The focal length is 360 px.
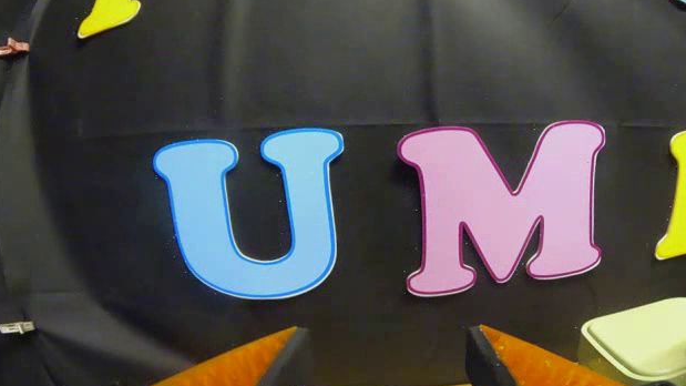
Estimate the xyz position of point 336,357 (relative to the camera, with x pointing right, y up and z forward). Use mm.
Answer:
(-21, -351, 602)

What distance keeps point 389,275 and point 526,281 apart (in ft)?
0.771

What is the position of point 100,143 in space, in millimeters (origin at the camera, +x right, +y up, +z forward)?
(-476, 97, 567)

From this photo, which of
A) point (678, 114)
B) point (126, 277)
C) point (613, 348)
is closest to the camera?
point (613, 348)

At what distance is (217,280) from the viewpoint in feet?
1.849

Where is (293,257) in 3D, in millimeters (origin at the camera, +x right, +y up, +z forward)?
(-79, -115, 541)

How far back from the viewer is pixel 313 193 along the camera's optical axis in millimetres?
523

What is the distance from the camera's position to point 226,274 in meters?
0.559

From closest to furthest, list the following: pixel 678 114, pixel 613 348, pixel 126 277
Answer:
pixel 613 348 < pixel 678 114 < pixel 126 277

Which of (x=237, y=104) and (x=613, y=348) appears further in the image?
(x=237, y=104)

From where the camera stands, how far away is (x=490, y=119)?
1.597 ft

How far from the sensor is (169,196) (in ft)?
1.805

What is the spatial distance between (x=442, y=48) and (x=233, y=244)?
47.6 centimetres

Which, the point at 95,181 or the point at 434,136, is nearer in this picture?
the point at 434,136

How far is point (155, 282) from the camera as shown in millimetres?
590

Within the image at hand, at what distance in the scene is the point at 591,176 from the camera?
0.476m

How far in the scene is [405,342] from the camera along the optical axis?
57.3 centimetres

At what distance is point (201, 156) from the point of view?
52.8cm

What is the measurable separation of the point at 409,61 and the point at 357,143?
0.529 feet

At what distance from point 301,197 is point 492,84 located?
348mm

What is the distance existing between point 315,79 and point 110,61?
1.449 feet

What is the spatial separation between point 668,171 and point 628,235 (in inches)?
6.35

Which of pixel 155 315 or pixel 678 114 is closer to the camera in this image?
pixel 678 114
